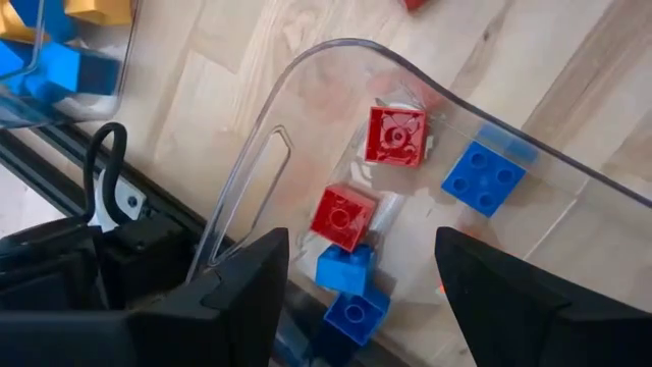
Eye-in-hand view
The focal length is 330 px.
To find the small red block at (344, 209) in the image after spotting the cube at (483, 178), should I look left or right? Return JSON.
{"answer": "left"}
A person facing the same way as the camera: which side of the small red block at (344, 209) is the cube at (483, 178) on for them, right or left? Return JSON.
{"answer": "right"}
